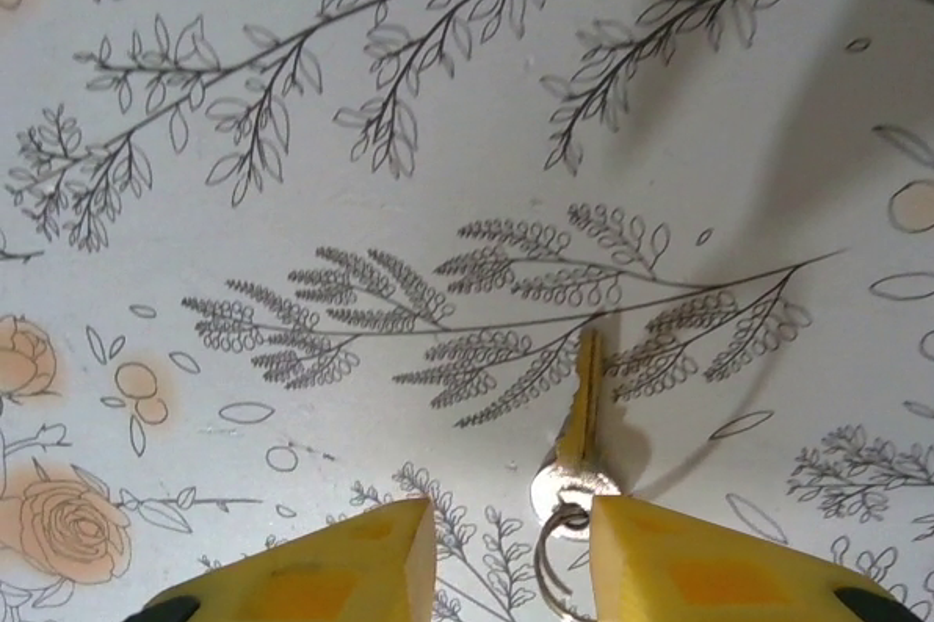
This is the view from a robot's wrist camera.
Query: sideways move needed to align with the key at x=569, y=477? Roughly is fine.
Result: right: 1 centimetre
